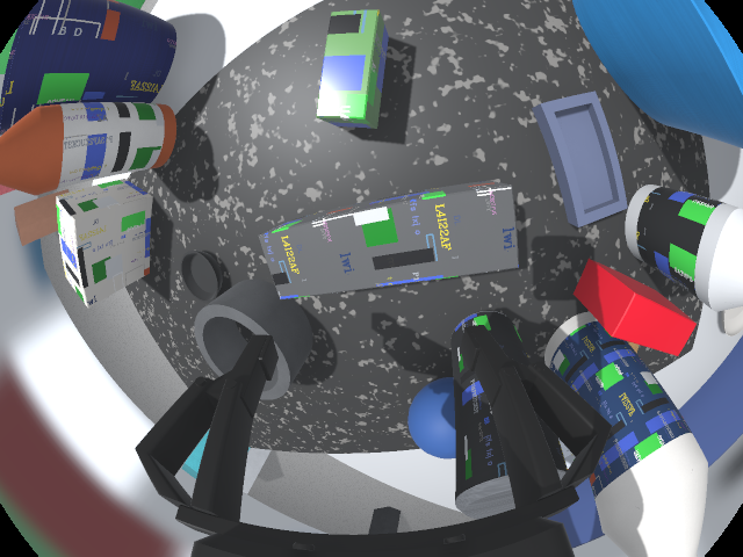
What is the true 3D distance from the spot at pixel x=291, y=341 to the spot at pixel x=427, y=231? ~13.1 centimetres.
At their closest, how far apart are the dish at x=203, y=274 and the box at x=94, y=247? ~7.2 centimetres.
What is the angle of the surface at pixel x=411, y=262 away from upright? ~90°.
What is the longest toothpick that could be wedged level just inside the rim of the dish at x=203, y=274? ~4.8 centimetres.
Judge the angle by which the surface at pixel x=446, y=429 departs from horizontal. ~38°.
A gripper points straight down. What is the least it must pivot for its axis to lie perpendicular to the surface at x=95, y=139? ~90°.
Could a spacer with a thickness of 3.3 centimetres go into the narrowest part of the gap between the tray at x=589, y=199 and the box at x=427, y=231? Yes.
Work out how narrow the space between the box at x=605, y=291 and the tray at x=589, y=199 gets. ~3.2 centimetres.
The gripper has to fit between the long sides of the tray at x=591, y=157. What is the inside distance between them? ~3.3 centimetres.
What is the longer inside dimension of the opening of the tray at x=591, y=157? ~6.7 centimetres.
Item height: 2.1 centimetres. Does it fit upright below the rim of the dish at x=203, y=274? No.
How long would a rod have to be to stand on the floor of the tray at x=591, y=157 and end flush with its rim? ~0.8 centimetres.
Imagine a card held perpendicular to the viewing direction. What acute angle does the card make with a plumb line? ~64°.
